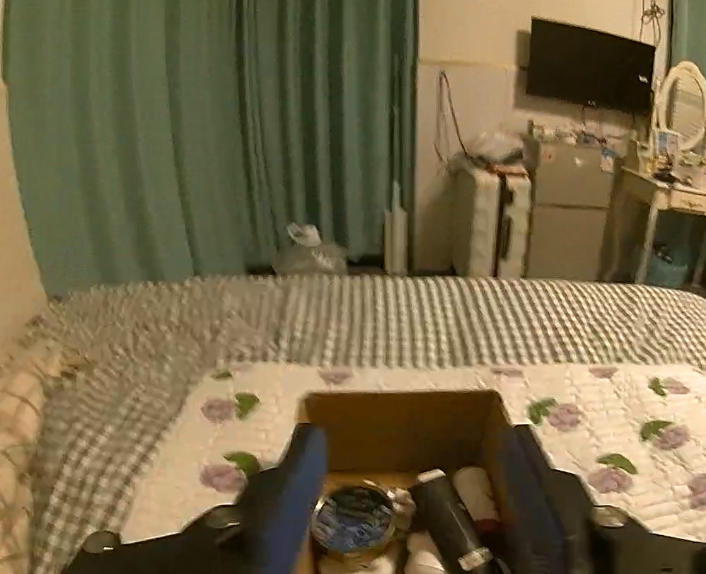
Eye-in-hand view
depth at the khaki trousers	not in this picture
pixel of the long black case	(456, 540)
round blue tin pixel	(354, 522)
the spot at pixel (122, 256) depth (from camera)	1282 millimetres
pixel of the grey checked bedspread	(430, 320)
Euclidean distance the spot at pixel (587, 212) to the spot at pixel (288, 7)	1891 millimetres
